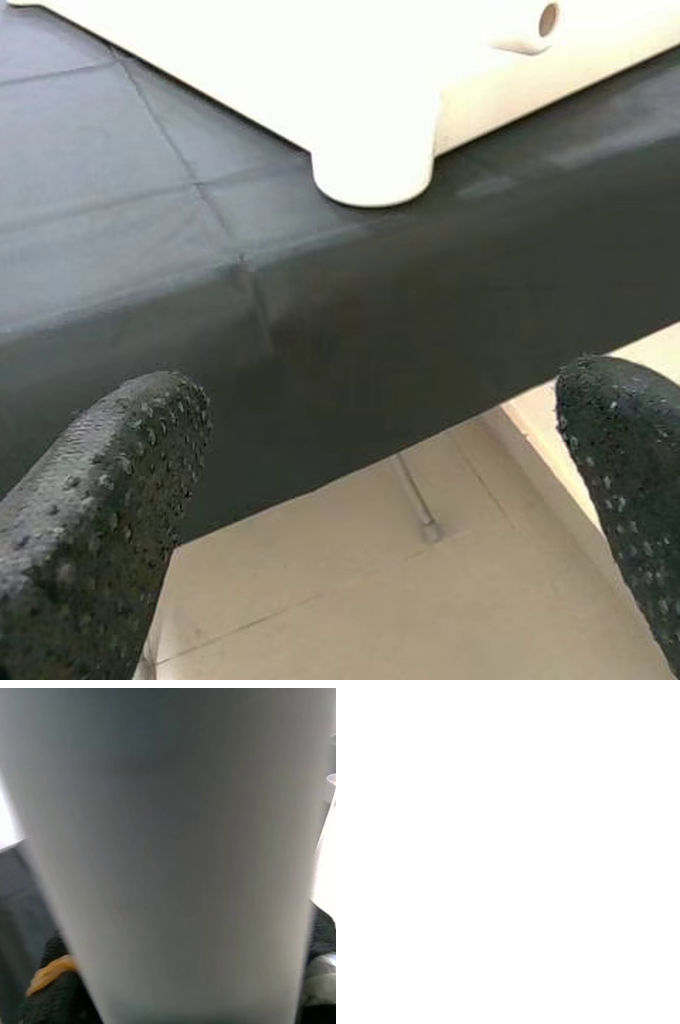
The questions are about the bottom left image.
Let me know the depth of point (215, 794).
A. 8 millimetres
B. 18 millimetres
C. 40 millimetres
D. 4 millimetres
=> C.
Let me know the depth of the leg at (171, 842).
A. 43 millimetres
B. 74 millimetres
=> A.
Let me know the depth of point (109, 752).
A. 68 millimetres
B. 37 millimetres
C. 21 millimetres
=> B.
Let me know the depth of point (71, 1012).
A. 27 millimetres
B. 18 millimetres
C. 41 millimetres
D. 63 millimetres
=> D.
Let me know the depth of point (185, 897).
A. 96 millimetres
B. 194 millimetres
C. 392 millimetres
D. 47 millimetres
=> D.
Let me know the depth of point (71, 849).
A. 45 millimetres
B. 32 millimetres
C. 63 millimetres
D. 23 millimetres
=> A.
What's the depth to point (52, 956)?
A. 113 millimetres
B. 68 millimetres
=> B.
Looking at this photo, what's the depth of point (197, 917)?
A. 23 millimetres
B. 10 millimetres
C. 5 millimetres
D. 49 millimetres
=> D.
